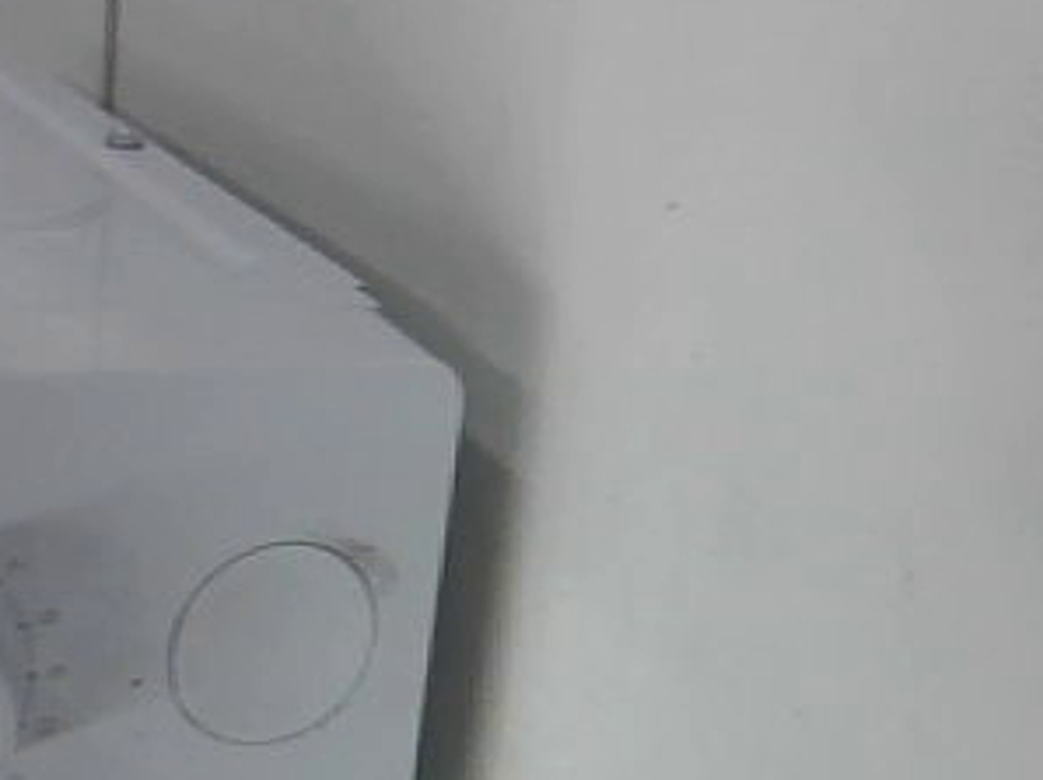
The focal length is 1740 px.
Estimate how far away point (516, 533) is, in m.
0.29
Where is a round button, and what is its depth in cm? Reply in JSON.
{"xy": [274, 634], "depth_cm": 27.3}
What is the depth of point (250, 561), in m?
0.27
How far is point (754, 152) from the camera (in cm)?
23.1
